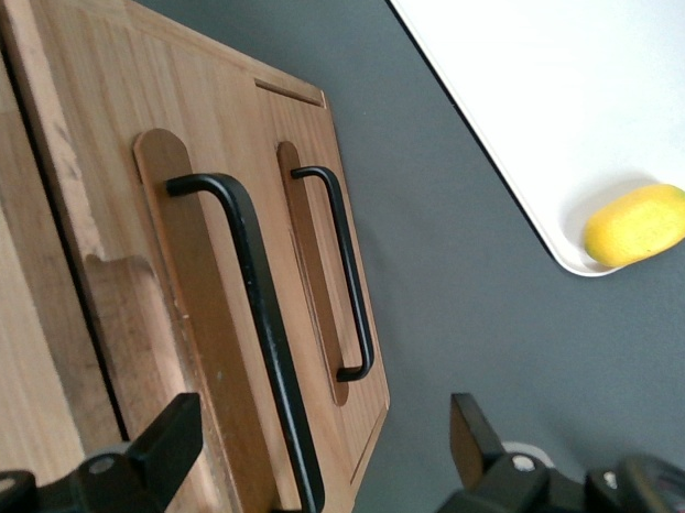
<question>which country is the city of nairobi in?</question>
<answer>nairobi is in kenya.</answer>
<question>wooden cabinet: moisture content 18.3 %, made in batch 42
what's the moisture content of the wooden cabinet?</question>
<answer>18.3 %</answer>
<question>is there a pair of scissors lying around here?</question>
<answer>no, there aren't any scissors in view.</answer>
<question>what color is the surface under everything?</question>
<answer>it's a plain bluish-grey surface.</answer>
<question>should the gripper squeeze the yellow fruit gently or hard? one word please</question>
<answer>gently</answer>
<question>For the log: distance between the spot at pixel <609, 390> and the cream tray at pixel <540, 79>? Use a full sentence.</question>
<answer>The spot at pixel <609, 390> and the cream tray at pixel <540, 79> sit about 296mm from each other.</answer>
